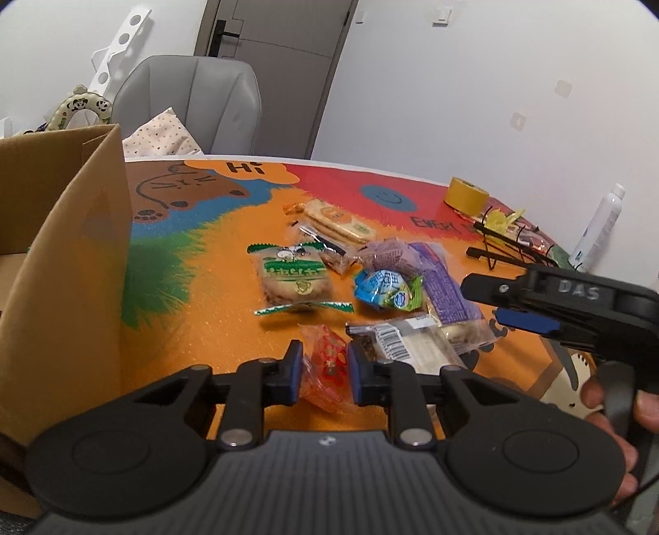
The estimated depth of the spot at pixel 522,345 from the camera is 9.9 inches.
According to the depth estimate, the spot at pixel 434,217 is 17.6 inches from the camera.
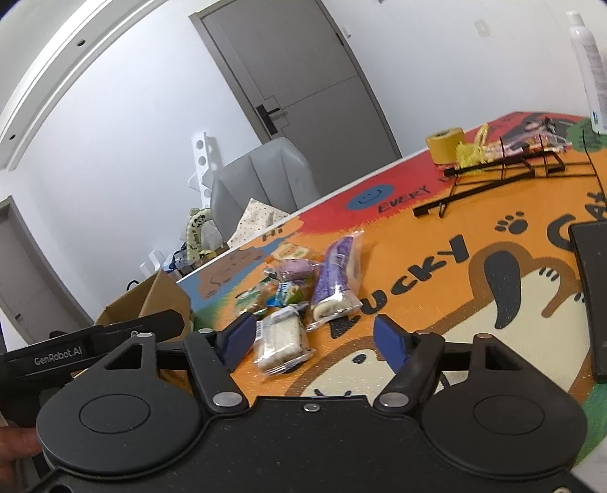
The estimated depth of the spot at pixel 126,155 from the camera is 69.4 inches.
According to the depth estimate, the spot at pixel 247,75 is 64.7 inches from the camera.
